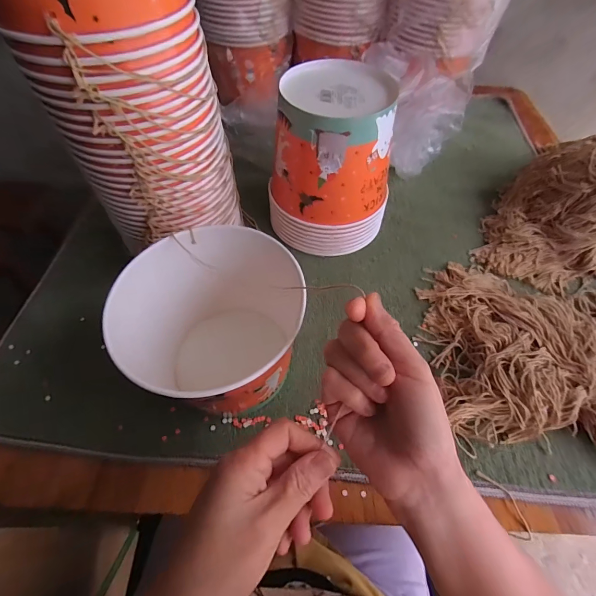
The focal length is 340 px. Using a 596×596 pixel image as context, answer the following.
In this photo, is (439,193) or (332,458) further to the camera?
(439,193)

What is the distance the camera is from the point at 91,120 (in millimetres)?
282

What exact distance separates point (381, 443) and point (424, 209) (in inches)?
16.98

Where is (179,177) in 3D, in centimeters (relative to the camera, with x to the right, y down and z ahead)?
(-12.3, -12.4, 34.7)

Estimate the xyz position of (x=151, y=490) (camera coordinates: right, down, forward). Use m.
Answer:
(-0.143, 0.187, 0.326)

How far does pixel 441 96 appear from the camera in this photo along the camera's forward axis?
51.5 centimetres

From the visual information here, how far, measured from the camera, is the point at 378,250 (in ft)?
1.60

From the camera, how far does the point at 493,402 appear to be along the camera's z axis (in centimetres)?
33.4

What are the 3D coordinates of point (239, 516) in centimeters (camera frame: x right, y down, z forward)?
(-3.2, 12.0, 18.4)

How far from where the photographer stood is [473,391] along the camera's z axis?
1.155 ft

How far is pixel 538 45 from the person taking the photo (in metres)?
0.75

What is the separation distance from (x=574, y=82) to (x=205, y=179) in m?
0.96

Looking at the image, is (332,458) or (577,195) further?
(577,195)

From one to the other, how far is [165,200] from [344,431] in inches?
11.57

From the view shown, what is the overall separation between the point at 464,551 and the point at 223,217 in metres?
0.40

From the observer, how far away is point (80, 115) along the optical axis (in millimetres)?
281

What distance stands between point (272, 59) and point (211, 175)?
0.37m

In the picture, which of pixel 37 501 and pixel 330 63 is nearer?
pixel 37 501

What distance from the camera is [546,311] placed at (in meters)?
0.40

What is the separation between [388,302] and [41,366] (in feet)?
1.38

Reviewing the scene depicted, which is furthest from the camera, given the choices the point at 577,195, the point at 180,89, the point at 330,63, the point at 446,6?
the point at 446,6

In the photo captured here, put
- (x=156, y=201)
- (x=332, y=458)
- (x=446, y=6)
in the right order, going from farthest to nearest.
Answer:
(x=446, y=6) > (x=156, y=201) > (x=332, y=458)

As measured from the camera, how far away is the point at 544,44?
745 mm
